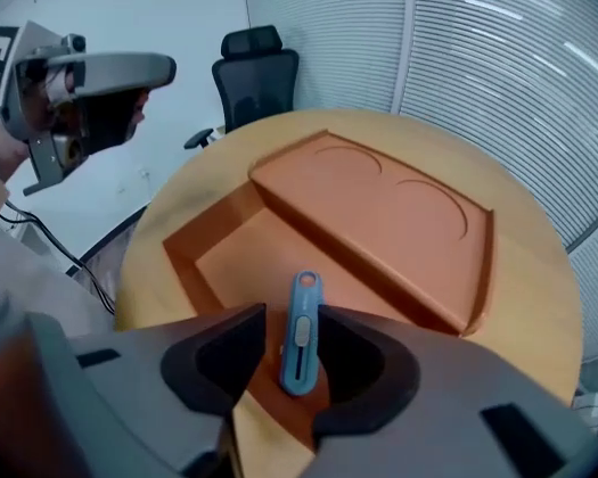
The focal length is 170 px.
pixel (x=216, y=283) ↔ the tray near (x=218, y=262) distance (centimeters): 2.6
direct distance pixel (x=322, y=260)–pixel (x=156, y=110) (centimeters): 166.1
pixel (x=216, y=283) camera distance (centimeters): 17.6
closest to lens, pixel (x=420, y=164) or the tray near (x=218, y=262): tray near (x=218, y=262)
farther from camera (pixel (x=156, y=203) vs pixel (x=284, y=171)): pixel (x=156, y=203)
